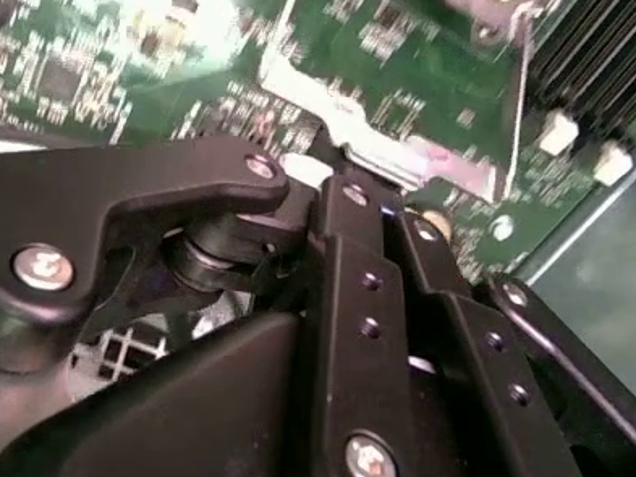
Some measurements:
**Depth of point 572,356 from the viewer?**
4 in.

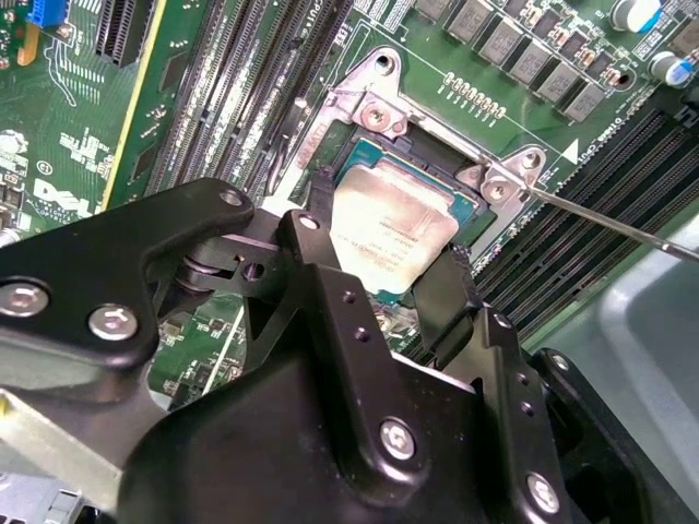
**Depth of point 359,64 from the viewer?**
5 in.

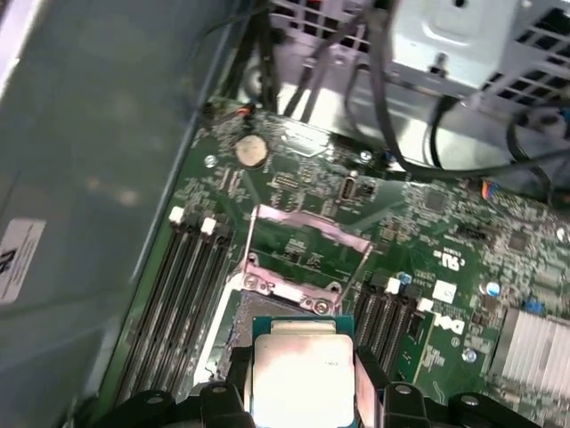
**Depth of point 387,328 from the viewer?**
9 in.

